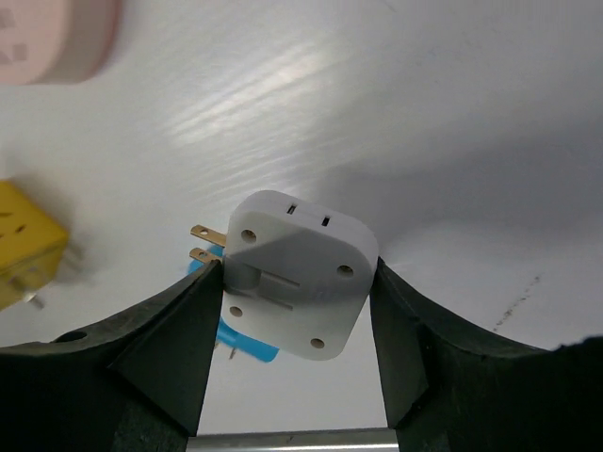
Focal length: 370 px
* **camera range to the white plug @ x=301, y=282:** 13 cm
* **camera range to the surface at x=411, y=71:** 14 cm
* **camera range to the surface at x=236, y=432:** 27 cm
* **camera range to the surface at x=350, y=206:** 17 cm
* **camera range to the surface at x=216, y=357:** 24 cm
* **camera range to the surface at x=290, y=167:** 17 cm
